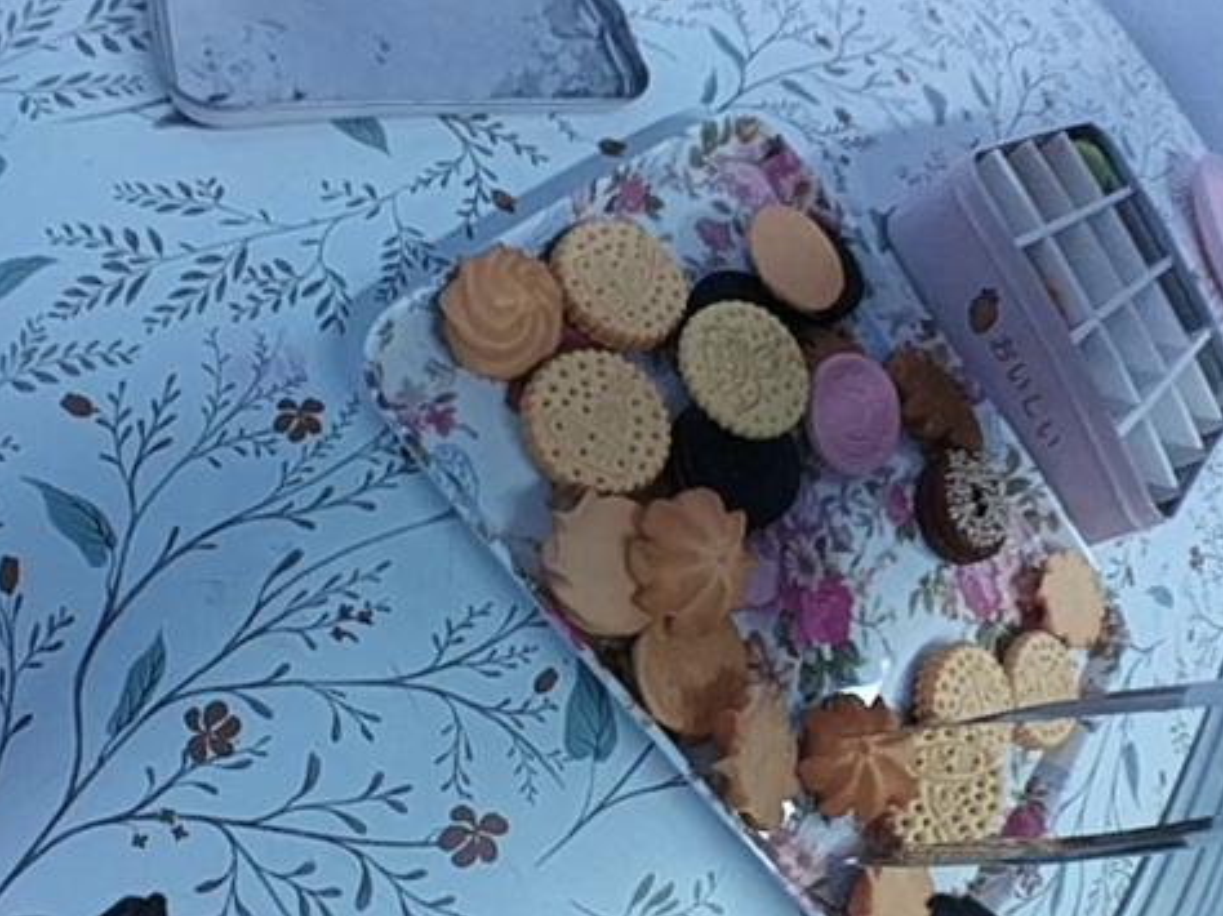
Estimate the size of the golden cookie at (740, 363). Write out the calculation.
Physical span ≈ 4.7 cm
Edge pixels: (711, 305), (776, 434)
Apparent span = √((776 - 711)² + (434 - 305)²) = 144 px
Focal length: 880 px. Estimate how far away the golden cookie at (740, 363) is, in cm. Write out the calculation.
Depth = focal length × physical span / apparent span = 880 × 4.7 / 144 = 28.7 cm
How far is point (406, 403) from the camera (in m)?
0.252
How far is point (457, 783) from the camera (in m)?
0.232
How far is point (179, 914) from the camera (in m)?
0.195
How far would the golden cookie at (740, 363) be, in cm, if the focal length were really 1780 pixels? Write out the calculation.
Depth = focal length × physical span / apparent span = 1780 × 4.7 / 144 = 58.1 cm
